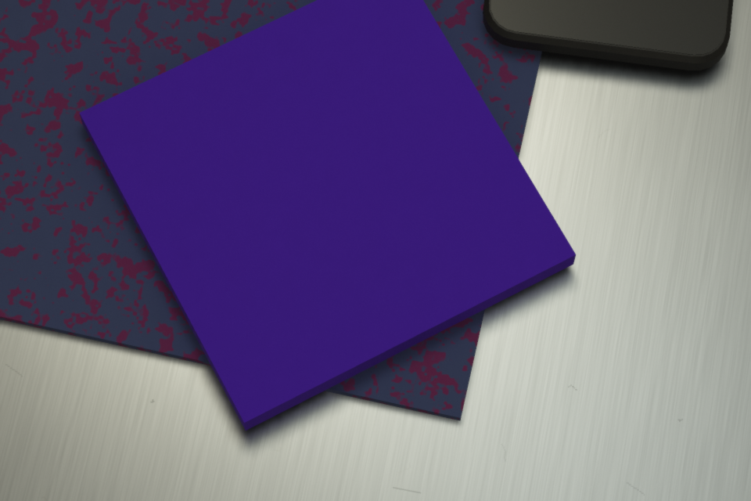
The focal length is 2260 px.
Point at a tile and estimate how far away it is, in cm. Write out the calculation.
Location: (324, 196)
Opposite edges: (161, 272), (487, 107)
Apparent size = √((487 − 161)² + (272 − 107)²) = 365 px
Real size ≈ 10.5 cm
Depth = focal length × real size / apparent size = 2260 × 10.5 / 365 = 65.0 cm
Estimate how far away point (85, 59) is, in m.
0.665
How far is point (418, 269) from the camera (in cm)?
63.5
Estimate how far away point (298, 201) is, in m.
0.642
